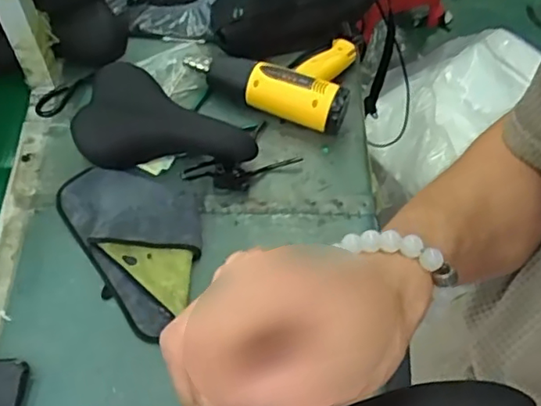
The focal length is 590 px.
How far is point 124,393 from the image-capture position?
2.334 feet

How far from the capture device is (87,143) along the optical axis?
2.803ft

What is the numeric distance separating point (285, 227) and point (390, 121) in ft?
2.302

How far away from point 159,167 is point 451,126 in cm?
74.4

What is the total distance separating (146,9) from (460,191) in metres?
0.829

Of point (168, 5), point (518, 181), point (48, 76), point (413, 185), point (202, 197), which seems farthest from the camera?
point (413, 185)

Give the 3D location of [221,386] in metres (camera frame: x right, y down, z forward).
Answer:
(-0.019, 0.069, 0.222)

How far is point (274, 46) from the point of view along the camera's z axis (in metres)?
1.014

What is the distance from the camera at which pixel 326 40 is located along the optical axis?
3.397 ft

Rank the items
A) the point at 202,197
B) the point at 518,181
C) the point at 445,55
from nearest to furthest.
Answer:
the point at 518,181
the point at 202,197
the point at 445,55

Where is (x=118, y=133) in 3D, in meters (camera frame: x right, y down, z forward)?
(-0.219, -0.100, 0.855)

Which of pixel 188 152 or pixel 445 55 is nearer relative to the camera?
pixel 188 152

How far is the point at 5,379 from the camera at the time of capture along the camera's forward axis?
0.704 m

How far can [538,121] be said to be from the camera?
39.2cm

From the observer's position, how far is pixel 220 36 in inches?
38.47

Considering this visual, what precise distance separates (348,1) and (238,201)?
41.5cm

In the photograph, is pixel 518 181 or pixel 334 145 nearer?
pixel 518 181

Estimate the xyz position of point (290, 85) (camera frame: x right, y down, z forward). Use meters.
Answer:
(0.029, -0.174, 0.887)

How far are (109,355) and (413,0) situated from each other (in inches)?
70.07

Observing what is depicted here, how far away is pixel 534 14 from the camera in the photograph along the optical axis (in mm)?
2287

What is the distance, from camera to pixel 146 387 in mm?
713

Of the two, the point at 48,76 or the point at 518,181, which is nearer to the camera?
the point at 518,181

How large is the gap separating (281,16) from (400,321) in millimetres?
811
